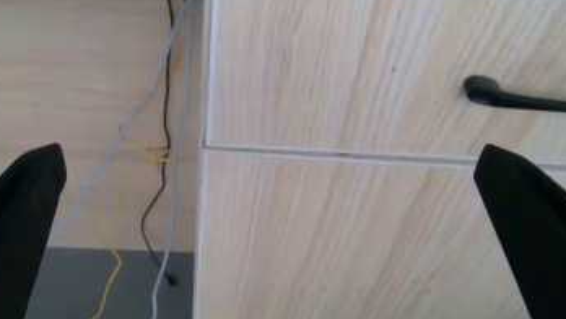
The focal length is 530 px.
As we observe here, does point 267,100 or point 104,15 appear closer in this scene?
point 267,100

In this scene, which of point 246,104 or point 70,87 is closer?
point 246,104

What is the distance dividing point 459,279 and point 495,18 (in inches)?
8.97

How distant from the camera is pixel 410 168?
0.344 metres

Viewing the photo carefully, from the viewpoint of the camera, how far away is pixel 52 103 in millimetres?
842

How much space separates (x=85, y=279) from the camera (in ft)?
3.402

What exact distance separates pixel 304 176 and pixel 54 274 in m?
0.869

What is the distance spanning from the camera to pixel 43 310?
99.1 centimetres

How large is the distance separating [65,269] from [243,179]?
2.758 feet

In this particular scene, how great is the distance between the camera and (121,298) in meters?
1.018

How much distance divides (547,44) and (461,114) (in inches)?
2.13

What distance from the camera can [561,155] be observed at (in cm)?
34.0

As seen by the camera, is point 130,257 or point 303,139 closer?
point 303,139

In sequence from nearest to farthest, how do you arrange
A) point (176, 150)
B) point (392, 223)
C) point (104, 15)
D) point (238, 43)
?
point (238, 43), point (392, 223), point (104, 15), point (176, 150)

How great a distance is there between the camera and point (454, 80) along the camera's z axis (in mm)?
298

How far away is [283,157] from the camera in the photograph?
333mm

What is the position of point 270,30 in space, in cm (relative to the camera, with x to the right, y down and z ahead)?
(-0.6, -6.3, 27.1)

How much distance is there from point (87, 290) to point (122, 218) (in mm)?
159

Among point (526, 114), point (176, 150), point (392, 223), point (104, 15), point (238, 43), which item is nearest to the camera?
point (238, 43)

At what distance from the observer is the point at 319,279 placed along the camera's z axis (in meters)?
0.425

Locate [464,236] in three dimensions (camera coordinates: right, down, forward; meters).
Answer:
(0.128, 0.056, 0.393)

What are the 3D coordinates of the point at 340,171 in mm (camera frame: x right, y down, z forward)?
(36, 9, 343)

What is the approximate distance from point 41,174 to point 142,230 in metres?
0.980
